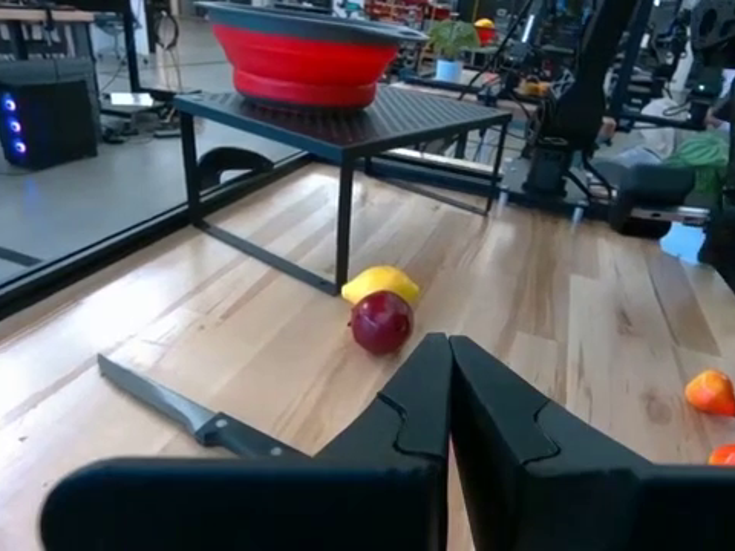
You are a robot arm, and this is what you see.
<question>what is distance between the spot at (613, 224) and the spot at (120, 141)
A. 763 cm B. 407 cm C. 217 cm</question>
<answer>B</answer>
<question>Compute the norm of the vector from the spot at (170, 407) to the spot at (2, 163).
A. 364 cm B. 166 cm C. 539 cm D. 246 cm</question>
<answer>A</answer>
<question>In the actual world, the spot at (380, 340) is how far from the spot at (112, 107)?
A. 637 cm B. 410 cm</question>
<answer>B</answer>
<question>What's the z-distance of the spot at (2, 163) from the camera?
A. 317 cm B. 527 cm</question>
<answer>A</answer>
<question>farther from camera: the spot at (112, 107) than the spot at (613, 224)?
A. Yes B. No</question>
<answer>A</answer>
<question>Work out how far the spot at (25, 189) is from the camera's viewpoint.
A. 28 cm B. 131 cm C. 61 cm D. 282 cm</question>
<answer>D</answer>
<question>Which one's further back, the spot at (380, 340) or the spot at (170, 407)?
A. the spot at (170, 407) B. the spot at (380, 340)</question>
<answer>B</answer>
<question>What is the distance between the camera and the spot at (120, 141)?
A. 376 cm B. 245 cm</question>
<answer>A</answer>
